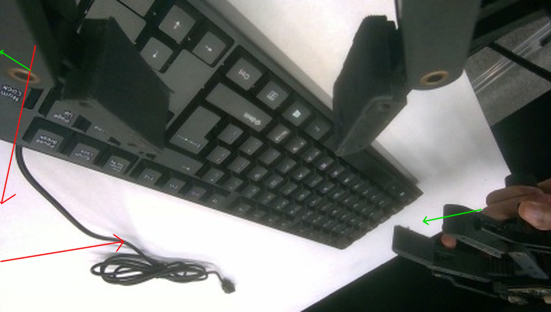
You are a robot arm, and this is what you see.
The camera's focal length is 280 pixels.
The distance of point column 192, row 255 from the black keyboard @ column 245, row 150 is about 7 inches.
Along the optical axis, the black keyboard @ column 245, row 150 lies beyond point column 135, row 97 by 5 inches.
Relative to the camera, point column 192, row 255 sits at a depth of 13 inches.
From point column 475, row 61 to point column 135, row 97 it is 51 inches.
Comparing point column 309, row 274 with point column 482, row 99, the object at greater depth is point column 482, row 99.
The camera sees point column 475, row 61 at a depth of 41 inches.
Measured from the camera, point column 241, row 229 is 12 inches away.
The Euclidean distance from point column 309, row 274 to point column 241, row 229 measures 8 inches.
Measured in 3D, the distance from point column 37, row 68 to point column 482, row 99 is 59 inches.
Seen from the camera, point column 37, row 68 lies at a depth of 2 inches.
